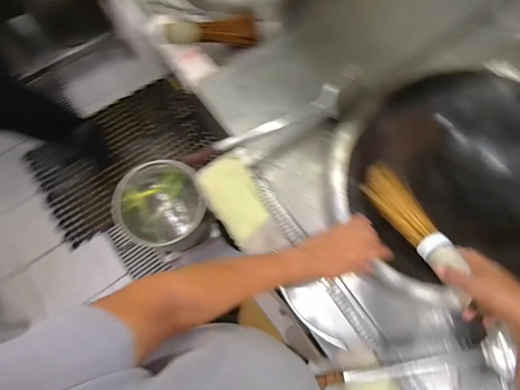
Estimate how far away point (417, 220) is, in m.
0.564
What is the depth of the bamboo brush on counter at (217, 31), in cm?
94.0
